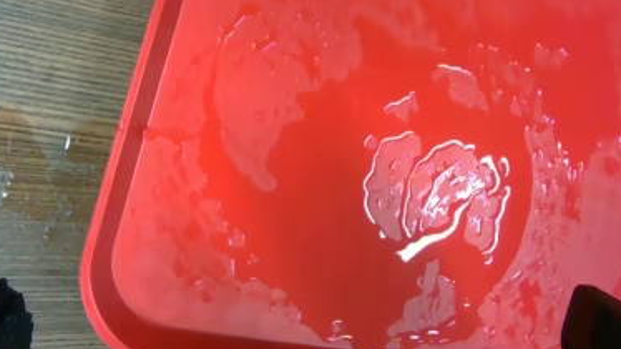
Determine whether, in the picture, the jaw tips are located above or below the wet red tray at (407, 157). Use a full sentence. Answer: In the picture, the jaw tips are below the wet red tray at (407, 157).
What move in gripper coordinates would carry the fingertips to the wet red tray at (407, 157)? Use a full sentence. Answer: The TCP reaches the wet red tray at (407, 157) after a tool-frame translation of 6.4 centimetres right, 7.8 centimetres down and 19.7 centimetres forward.
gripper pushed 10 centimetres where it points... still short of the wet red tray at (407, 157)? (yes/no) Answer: Yes.
